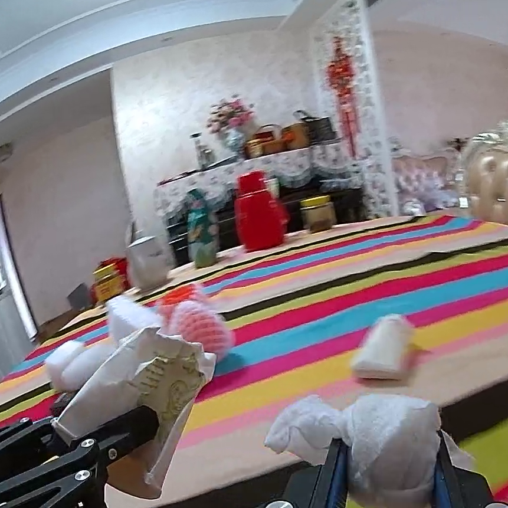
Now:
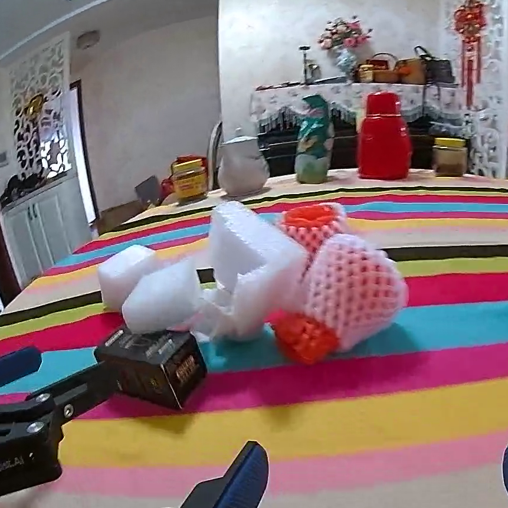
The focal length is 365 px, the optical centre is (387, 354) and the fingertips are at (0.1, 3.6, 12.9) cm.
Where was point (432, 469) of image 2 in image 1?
[234, 428]
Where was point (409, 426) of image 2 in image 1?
[225, 410]
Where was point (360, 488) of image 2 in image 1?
[189, 447]
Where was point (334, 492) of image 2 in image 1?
[174, 452]
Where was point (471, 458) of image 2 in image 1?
[260, 417]
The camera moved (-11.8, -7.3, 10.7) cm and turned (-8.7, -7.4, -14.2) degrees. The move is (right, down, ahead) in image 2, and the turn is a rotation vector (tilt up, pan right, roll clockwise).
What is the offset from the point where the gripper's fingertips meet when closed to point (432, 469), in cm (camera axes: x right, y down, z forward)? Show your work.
In image 1: (234, 428)
Lens distortion: too large to triangulate
Depth by eye ≈ 18.8 cm
Right of the camera ≈ 2.5 cm
Down from the camera ≈ 6.2 cm
Offset = (right, down, depth) − fingertips = (2.5, 6.2, 18.8) − (0.1, 3.6, 12.9) = (2.4, 2.6, 5.9) cm
Between the fingers? no
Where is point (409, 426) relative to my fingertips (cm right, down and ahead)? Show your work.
In image 1: (225, 410)
Lens distortion: too large to triangulate
Depth by eye ≈ 21.3 cm
Right of the camera = (x − centre x) × depth / focal length = (409 − 387) × 21.3 / 365 = 1.3 cm
Down from the camera = (y − centre y) × depth / focal length = (426 − 354) × 21.3 / 365 = 4.2 cm
Offset = (right, down, depth) − fingertips = (1.3, 4.2, 21.3) − (0.1, 3.6, 12.9) = (1.2, 0.6, 8.4) cm
Between the fingers? no
